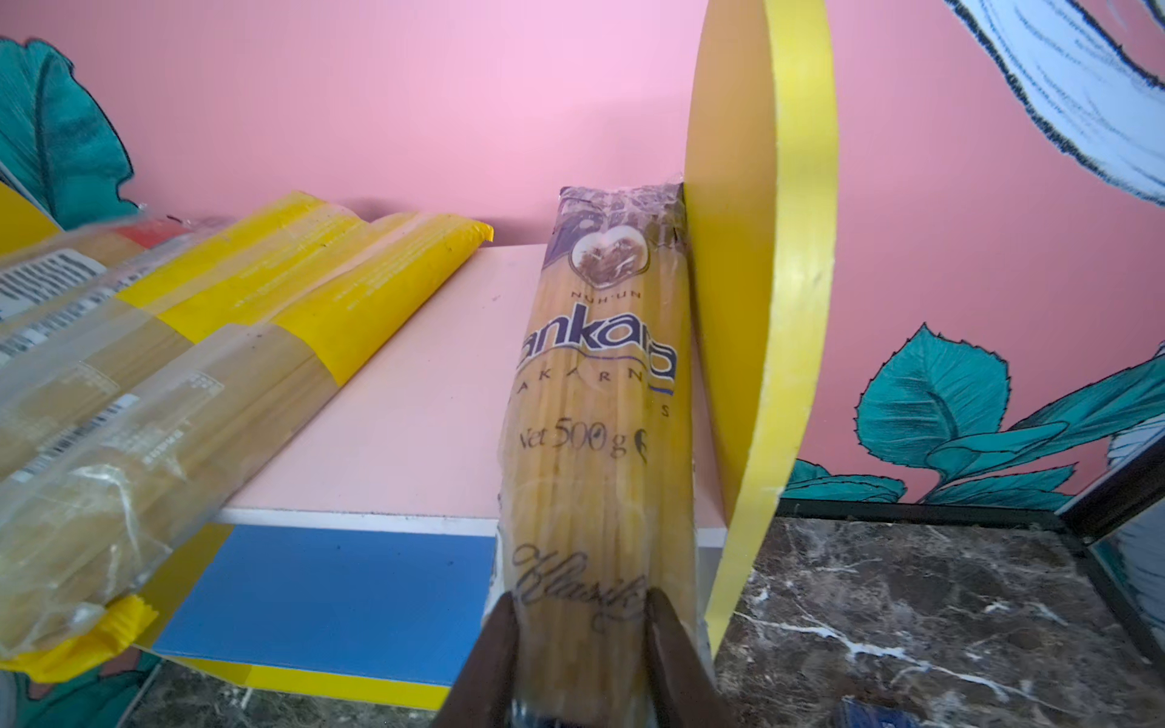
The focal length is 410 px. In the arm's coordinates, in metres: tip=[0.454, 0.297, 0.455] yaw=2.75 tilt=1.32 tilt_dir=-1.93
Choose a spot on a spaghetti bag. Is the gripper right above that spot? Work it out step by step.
Spaghetti bag: at (596, 435)
Where the gripper would land: (573, 610)
Gap right in the image ≈ 0.009 m
Gap up in the image ≈ 0.033 m
Image right, in the arm's axes = (cos(yaw), sin(yaw)) = (cos(2.75), sin(2.75)) = (-0.924, 0.382)
Image up, in the arm's axes = (-sin(yaw), cos(yaw)) = (-0.382, -0.924)
Move = gap right × image right + gap up × image up = 0.009 × (-0.924, 0.382) + 0.033 × (-0.382, -0.924) = (-0.021, -0.027) m
Target = tip + move = (0.454, 0.297) + (-0.021, -0.027) = (0.433, 0.270) m
Distance to move = √((-0.021)² + (-0.027)²) = 0.034 m
Lined up (within 0.02 m)? 0.034 ≥ 0.02, so no
